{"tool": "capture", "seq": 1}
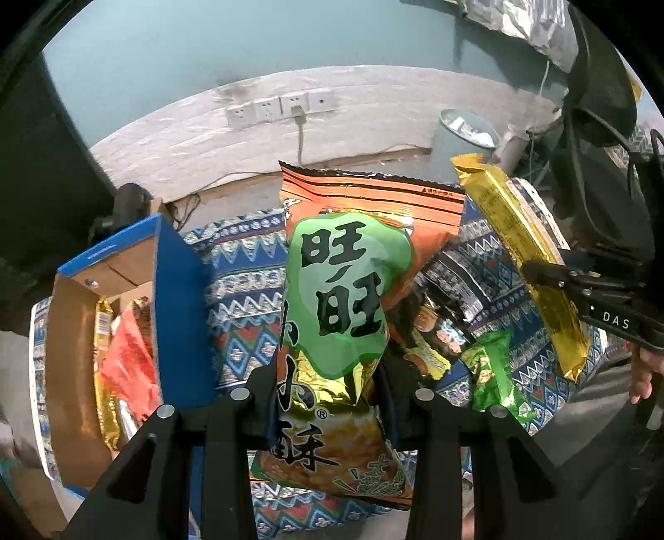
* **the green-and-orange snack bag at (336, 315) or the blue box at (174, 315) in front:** The green-and-orange snack bag.
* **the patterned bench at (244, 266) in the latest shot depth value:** 12.0 inches.
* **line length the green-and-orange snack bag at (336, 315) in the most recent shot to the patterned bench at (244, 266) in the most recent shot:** 10.0 inches.
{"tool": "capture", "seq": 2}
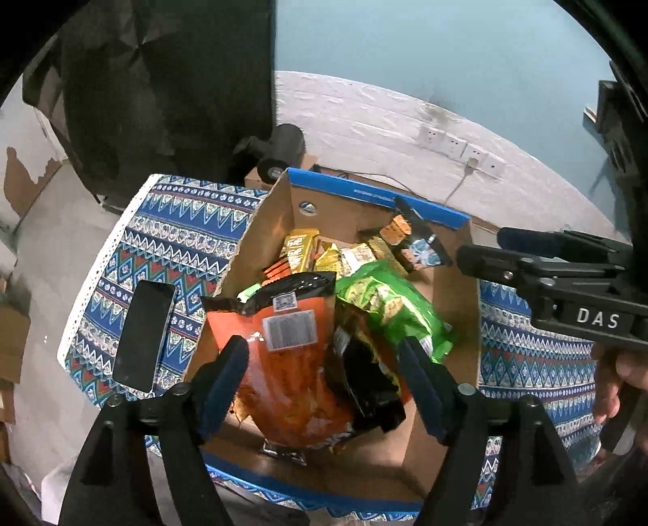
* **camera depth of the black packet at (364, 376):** 6.9 inches.
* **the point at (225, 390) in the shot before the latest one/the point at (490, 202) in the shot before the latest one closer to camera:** The point at (490, 202) in the shot before the latest one.
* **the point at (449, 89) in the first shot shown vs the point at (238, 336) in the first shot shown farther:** The point at (449, 89) in the first shot shown.
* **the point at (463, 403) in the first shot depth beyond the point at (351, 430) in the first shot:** 6.7 inches.
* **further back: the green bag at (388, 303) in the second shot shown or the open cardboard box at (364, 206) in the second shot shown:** The open cardboard box.
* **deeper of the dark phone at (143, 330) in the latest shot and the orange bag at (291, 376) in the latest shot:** The dark phone.
